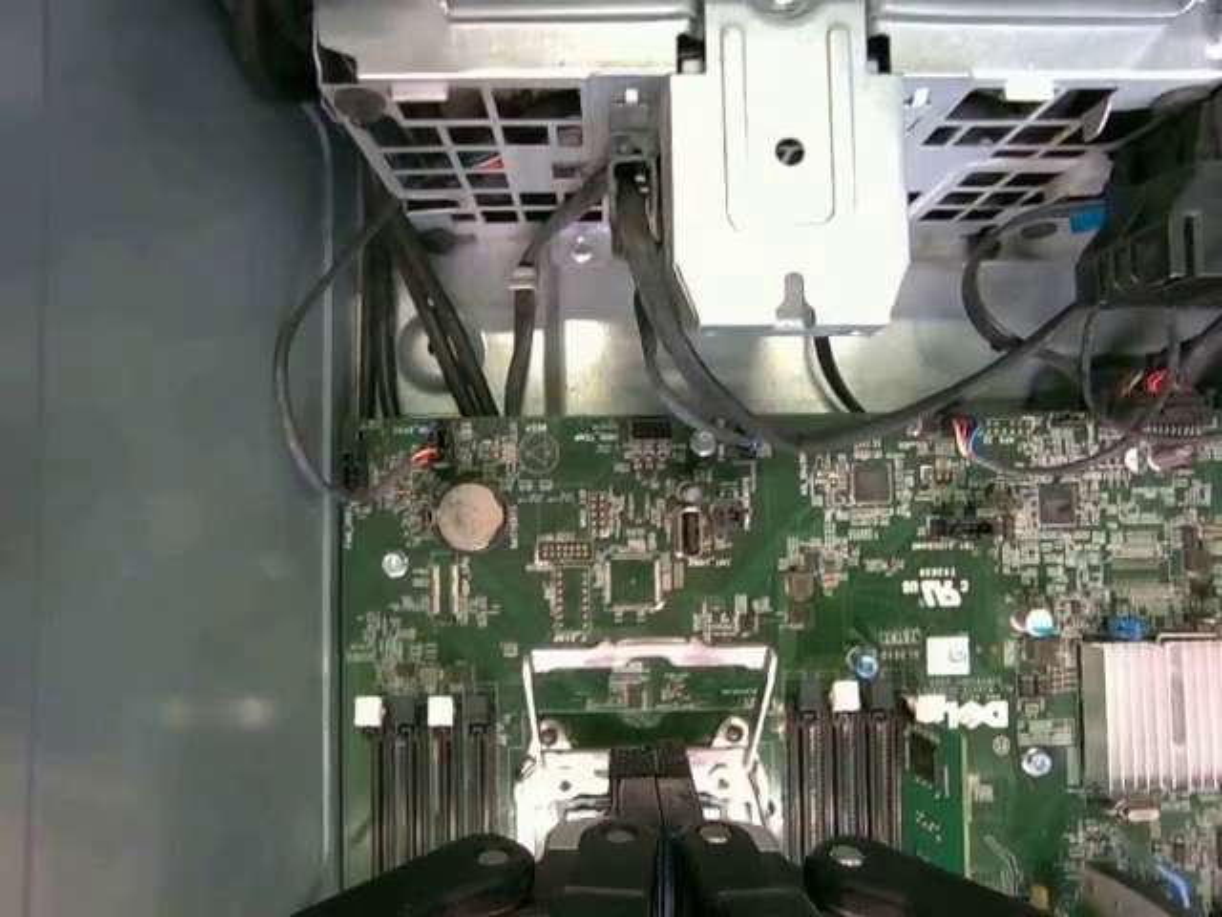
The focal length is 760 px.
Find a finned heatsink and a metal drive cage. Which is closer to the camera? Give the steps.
Finned heatsink: at (1146, 713), depth: about 22.1 cm
Metal drive cage: at (783, 155), depth: about 15.5 cm
Depths: 15.5 < 22.1
Answer: metal drive cage
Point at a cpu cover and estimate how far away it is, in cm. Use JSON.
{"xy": [650, 656], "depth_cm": 22.9}
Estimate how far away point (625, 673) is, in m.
0.23
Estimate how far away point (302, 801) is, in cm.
20.3
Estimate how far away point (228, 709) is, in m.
0.17
